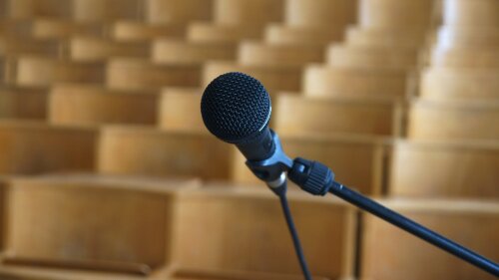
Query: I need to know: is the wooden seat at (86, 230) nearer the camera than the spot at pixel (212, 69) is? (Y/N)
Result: Y
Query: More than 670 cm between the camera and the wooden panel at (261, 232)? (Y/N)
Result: N
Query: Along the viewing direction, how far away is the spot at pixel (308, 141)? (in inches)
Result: Roughly 139.9 in from the viewpoint.
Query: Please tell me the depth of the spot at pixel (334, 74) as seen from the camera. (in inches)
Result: Roughly 176.4 in from the viewpoint.
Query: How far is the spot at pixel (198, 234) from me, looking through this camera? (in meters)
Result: I'd say 3.255 m.
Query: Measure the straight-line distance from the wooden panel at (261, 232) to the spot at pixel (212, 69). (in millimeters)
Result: Straight line: 1487 mm.
